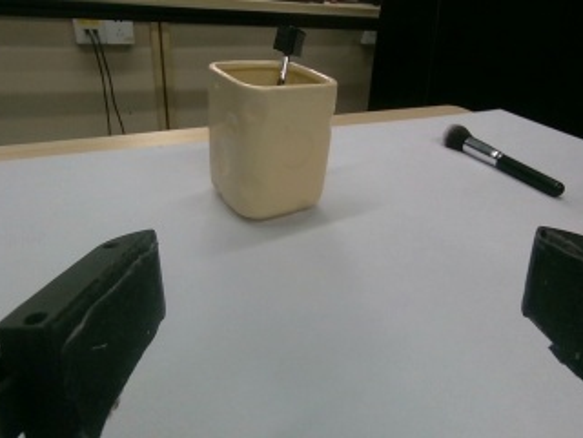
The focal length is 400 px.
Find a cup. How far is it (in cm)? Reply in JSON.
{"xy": [272, 137], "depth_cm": 28.1}
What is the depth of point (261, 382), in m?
0.198
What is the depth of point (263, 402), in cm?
18.9
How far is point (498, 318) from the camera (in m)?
0.255
